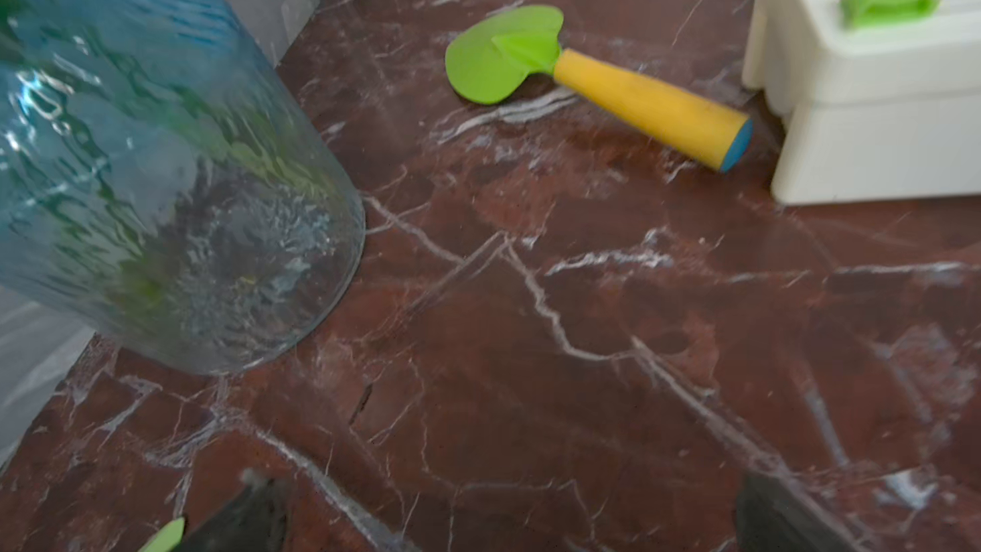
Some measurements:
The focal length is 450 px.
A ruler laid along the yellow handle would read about 10.2 cm.
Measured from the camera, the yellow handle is 20.4 cm away.
